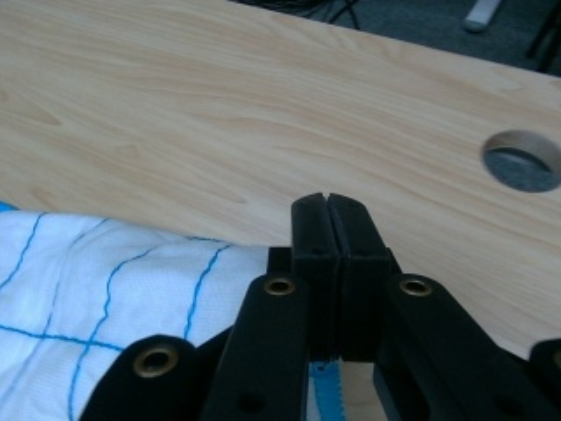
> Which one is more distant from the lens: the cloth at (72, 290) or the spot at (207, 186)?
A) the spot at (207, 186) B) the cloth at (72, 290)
A
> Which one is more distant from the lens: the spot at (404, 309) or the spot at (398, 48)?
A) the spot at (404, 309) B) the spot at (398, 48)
B
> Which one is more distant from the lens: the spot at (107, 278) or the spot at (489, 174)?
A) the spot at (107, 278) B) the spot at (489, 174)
B
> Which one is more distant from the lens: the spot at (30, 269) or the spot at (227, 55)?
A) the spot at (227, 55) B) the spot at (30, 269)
A
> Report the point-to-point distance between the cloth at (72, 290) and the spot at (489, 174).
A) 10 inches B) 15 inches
A
